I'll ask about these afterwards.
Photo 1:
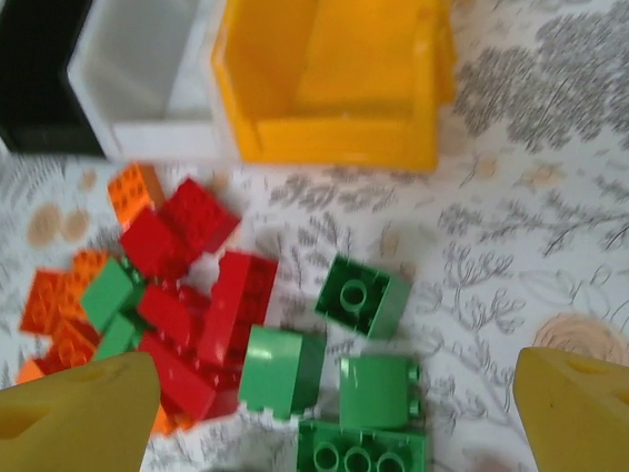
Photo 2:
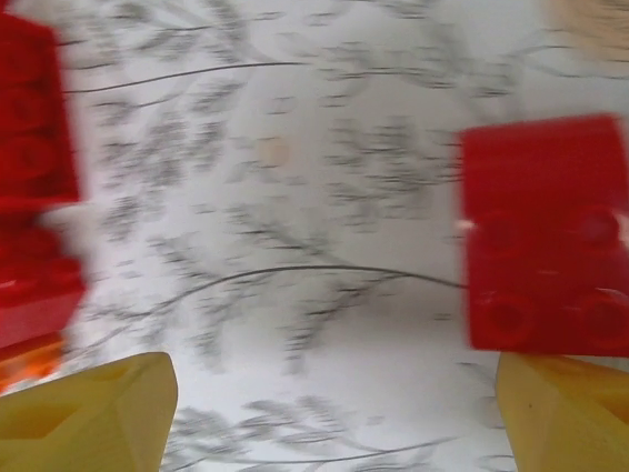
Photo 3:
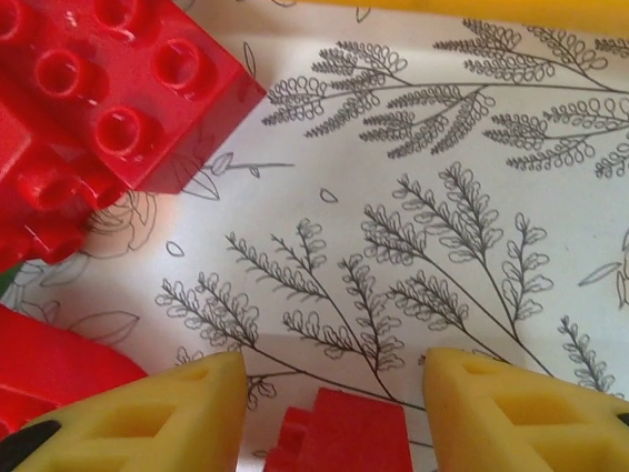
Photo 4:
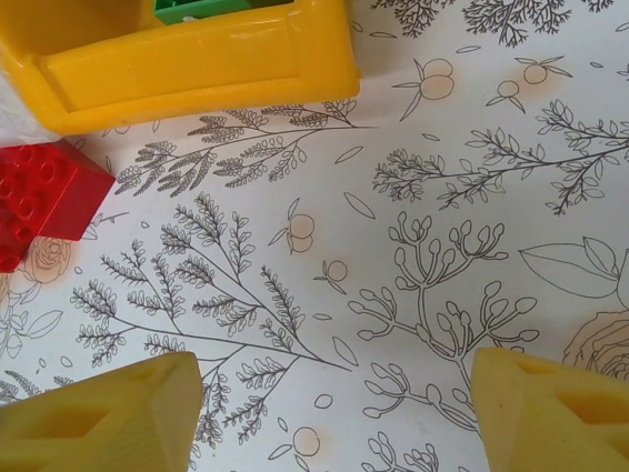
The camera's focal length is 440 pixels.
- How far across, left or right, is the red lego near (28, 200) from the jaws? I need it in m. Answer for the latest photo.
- The sideways correction needed to align the end effector with the red lego near (28, 200) is 0.120 m left.
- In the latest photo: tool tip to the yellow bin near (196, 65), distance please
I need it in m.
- The separation between the fingertips and the yellow bin near (196, 65) measures 0.097 m.
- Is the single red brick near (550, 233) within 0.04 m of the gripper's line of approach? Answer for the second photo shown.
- no
